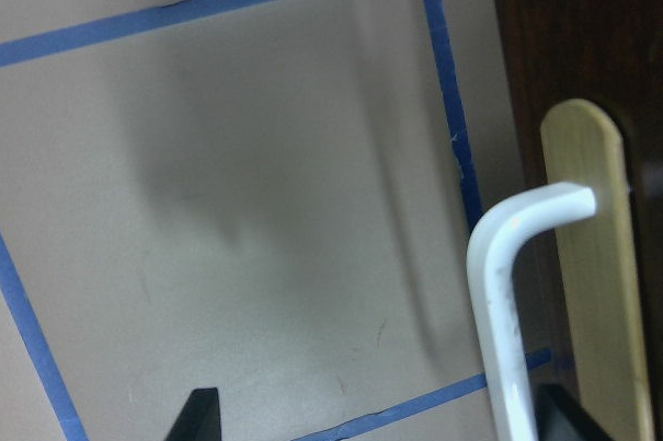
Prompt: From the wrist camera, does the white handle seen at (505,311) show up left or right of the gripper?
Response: right

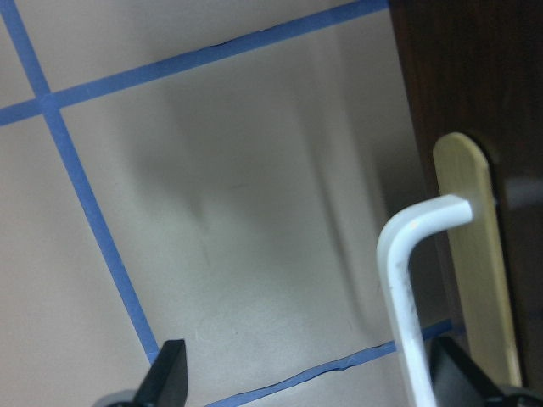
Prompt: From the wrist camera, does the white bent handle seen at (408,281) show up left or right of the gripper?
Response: right

